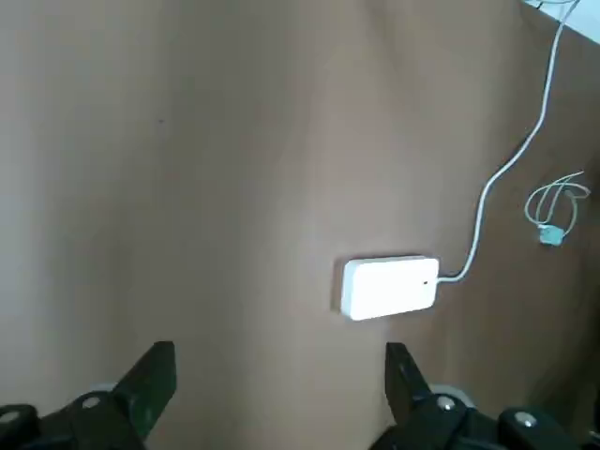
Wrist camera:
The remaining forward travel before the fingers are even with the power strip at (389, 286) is 0.404 meters.
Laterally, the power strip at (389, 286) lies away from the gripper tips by 0.138 meters to the right.
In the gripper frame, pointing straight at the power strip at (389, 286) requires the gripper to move down.
